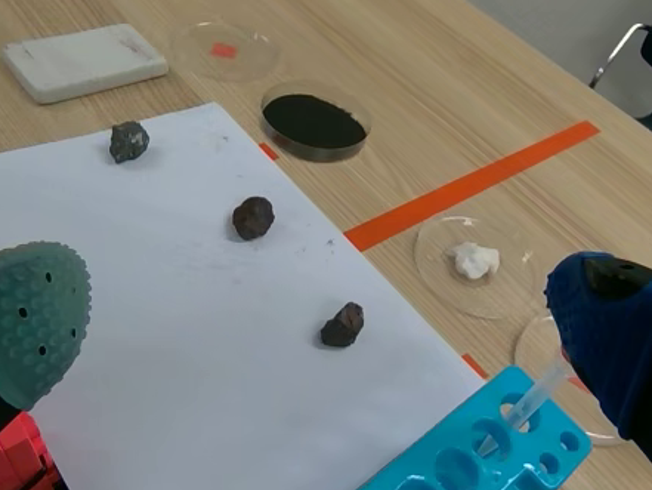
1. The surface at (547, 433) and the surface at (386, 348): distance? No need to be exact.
12 cm
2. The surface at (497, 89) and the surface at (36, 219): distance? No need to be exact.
43 cm
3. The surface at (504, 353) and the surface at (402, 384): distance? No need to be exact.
8 cm
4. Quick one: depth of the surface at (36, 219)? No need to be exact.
36 cm
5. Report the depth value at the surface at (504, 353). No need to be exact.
36 cm
